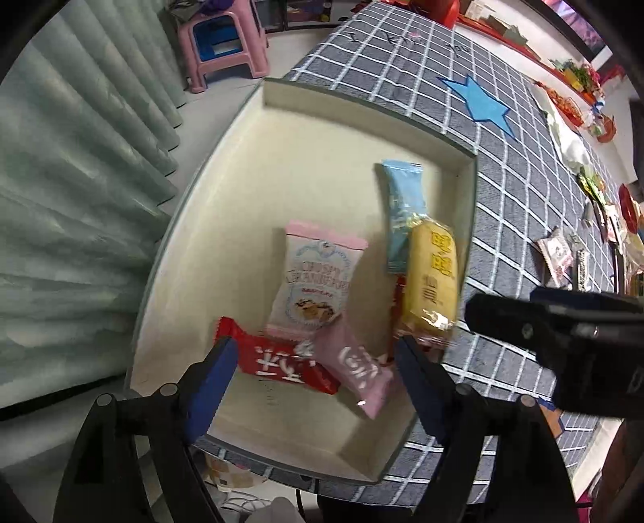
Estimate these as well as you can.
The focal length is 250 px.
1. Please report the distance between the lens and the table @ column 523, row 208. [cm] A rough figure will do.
20 cm
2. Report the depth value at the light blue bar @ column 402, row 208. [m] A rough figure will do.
0.18 m
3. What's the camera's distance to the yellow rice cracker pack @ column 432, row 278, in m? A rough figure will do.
0.15 m
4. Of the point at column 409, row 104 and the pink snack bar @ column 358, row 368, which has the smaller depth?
The pink snack bar @ column 358, row 368
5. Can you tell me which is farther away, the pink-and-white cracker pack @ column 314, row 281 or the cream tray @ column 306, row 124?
The cream tray
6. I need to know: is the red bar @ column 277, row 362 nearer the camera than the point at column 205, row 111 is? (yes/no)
Yes
